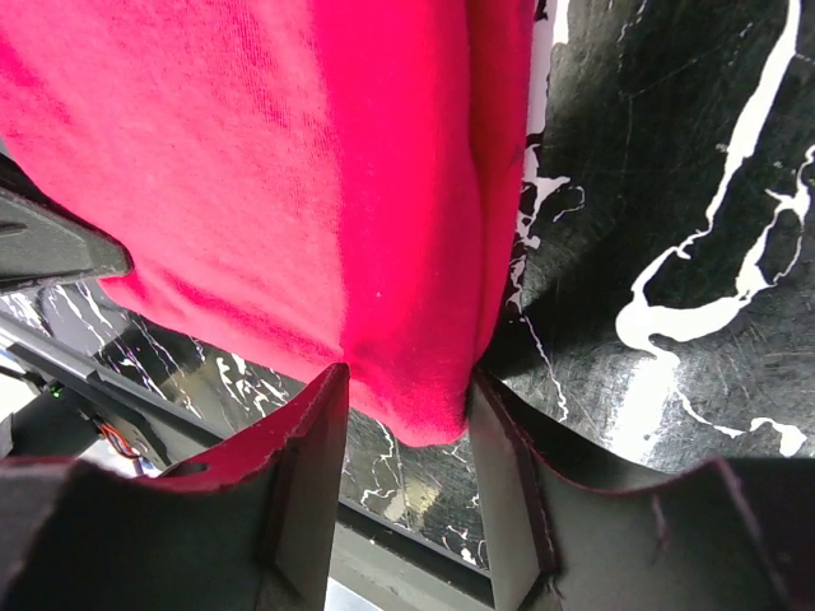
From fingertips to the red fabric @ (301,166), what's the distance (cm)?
approx. 6.7 centimetres

